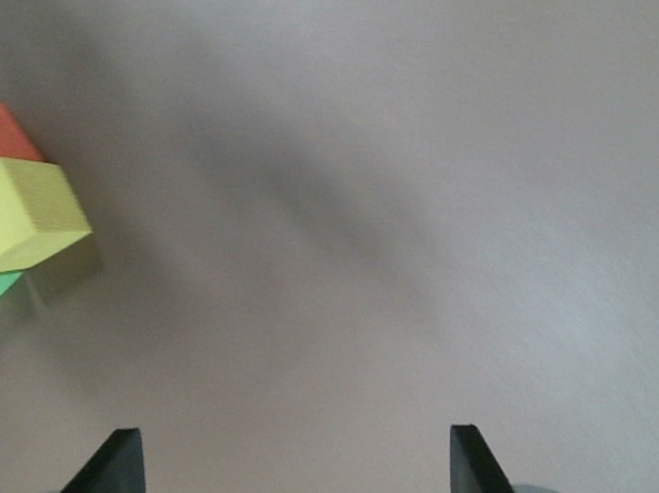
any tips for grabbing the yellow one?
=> Move left to get it fully in view first, then grip it gently by opposite sides without bumping its neighbours.
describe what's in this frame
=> A wrist-camera view of a mostly empty grey surface with red, yellow and green blocks partly visible at the left edge and two dark gripper fingers at the bottom.
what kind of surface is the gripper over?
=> A plain, smooth grey surface with soft shadows across it.
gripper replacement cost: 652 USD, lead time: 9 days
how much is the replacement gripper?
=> 652 USD
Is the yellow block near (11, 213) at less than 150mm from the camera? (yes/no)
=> no
